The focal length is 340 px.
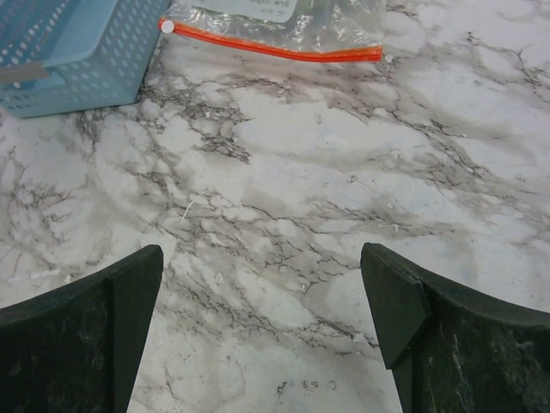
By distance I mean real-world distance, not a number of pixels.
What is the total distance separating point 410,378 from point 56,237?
0.38 meters

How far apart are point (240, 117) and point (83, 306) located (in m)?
0.31

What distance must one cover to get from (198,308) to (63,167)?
0.26 metres

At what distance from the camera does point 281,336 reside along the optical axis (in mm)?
256

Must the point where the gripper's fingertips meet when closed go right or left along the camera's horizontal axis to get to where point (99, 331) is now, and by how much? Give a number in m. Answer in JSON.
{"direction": "left", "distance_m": 0.043}

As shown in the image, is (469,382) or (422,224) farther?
(422,224)

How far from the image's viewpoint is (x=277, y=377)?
24.3 centimetres

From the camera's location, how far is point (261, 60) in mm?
402

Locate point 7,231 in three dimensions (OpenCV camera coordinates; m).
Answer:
(-0.303, 0.027, 0.376)

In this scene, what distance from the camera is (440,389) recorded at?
8.1 cm

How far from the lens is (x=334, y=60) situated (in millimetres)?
321

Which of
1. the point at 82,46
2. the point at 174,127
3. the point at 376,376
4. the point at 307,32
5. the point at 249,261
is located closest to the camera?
the point at 376,376

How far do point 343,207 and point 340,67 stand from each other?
17.0 cm

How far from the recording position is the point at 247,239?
0.30 m

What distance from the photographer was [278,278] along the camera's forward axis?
27.6 cm

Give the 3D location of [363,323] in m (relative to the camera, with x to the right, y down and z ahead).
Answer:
(0.064, 0.084, 0.246)

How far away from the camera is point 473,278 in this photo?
0.791 ft

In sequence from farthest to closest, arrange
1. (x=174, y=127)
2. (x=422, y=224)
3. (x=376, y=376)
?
1. (x=174, y=127)
2. (x=422, y=224)
3. (x=376, y=376)

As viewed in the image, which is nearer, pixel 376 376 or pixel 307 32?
pixel 376 376

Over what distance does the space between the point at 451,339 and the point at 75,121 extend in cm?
49.2

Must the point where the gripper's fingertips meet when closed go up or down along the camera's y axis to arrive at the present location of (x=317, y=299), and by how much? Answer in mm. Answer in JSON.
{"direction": "down", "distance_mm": 53}

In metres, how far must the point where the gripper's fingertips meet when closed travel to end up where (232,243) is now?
0.16

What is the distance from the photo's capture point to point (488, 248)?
9.75 inches

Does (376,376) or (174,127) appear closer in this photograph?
(376,376)

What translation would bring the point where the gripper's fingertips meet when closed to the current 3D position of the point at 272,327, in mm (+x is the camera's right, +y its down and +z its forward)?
(4, 73, 111)

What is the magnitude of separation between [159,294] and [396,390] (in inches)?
9.24

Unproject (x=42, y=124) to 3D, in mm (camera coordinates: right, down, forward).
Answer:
(-316, -113, 451)
